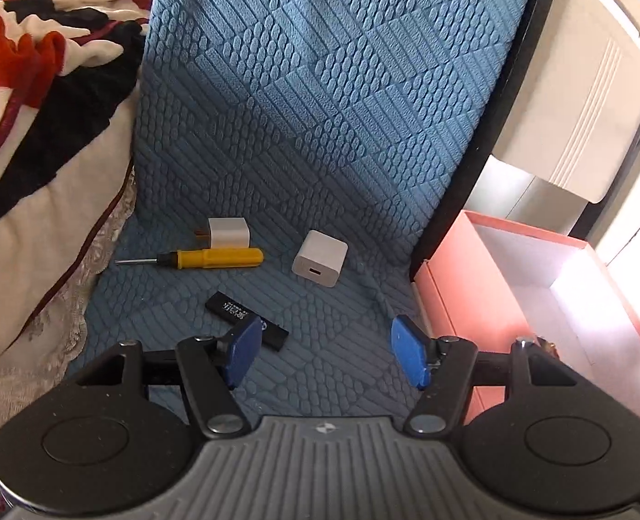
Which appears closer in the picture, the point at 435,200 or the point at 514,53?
the point at 514,53

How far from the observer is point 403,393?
0.309 m

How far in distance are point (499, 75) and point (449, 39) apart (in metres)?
0.070

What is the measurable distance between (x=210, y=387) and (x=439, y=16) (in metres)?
0.357

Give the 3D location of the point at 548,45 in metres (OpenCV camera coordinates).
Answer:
(0.263, -0.245, 0.274)

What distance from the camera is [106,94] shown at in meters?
0.263

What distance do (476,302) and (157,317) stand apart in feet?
1.061

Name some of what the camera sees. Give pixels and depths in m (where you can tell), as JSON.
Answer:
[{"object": "white board", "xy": [589, 92], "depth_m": 0.315}, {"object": "black USB stick", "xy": [236, 314]}, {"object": "blue quilted mat", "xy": [309, 106], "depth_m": 0.325}, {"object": "smaller white plug", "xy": [227, 232], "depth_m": 0.366}, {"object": "white charger cube", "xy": [320, 258], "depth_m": 0.380}, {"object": "yellow screwdriver", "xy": [210, 258], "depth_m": 0.351}]

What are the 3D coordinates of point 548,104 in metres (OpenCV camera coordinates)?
(0.282, -0.190, 0.325)

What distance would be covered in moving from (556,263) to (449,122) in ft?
1.038

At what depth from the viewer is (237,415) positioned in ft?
0.212

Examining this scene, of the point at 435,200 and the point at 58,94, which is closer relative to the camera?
the point at 58,94

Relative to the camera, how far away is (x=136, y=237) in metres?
0.354

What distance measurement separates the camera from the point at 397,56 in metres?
0.288

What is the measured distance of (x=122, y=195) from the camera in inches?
12.64

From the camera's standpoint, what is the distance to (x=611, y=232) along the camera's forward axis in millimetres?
506

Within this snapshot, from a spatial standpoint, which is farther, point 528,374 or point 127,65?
point 127,65

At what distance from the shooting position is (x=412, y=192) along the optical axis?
15.46 inches
